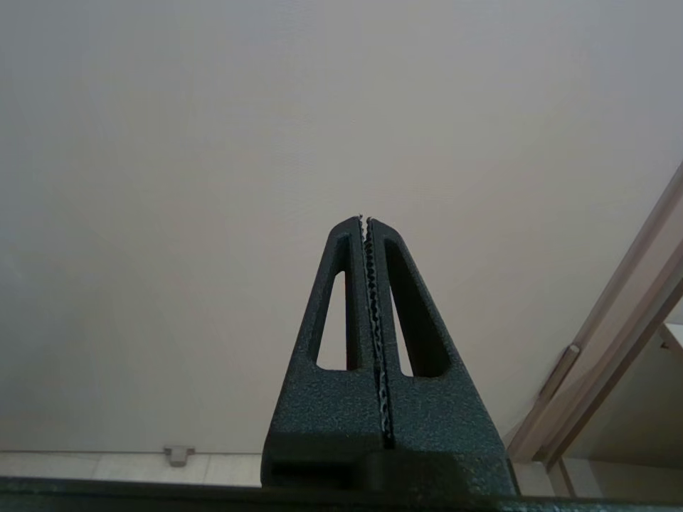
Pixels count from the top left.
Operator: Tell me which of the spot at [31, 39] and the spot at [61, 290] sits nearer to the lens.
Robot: spot at [31, 39]
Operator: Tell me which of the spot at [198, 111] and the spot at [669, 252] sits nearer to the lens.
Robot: spot at [198, 111]
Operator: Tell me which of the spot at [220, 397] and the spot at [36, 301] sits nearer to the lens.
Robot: spot at [36, 301]
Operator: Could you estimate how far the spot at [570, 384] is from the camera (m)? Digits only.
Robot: 0.701
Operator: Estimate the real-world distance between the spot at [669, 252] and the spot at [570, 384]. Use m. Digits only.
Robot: 0.249
